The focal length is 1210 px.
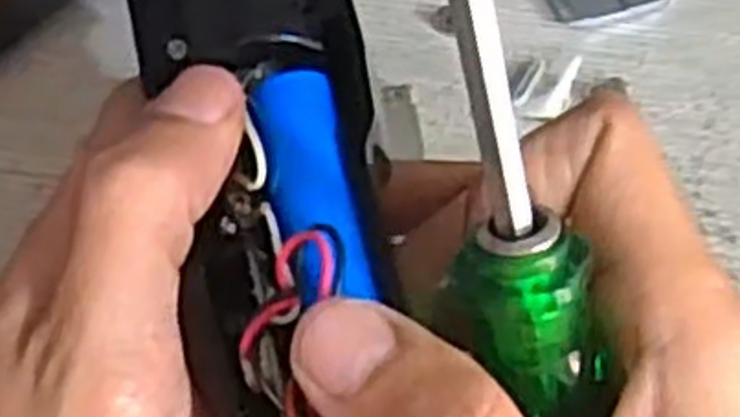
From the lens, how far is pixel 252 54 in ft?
0.804

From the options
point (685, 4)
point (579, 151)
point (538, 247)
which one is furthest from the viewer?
point (685, 4)

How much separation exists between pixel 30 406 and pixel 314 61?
0.085 meters

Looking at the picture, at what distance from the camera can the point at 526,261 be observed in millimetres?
198

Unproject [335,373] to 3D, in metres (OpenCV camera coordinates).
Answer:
(-0.006, 0.027, 0.196)

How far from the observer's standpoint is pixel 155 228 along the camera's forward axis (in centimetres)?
21.7

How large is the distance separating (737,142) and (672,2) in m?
0.054

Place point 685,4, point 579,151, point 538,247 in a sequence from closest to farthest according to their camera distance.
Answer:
point 538,247
point 579,151
point 685,4

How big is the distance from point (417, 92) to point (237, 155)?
0.401ft

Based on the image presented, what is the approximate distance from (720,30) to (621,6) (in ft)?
0.100

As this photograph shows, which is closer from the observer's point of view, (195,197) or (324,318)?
(324,318)

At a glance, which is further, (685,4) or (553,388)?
(685,4)

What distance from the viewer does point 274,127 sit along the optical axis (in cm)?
23.8

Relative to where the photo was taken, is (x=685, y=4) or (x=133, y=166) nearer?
(x=133, y=166)

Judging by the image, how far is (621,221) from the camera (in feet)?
0.702

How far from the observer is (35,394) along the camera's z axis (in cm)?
21.1

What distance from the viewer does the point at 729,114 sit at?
341 mm

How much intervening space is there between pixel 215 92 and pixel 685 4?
0.604 feet

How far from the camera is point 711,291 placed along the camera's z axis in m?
0.208

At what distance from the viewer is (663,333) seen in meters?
0.205

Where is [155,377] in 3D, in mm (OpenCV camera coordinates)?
(-37, 29, 213)

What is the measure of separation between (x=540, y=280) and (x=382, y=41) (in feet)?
0.562

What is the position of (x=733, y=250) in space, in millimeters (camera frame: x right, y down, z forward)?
(96, 11, 315)
